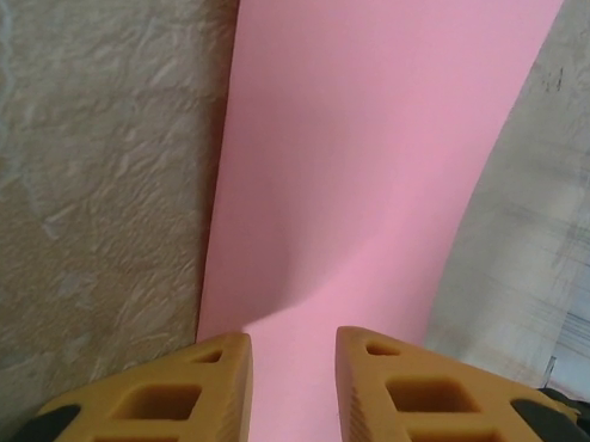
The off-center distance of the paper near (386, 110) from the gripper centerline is 2 cm to the right.
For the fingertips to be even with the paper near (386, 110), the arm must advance 3 cm.
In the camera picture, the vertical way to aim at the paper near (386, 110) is up.
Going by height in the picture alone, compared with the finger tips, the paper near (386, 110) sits higher.
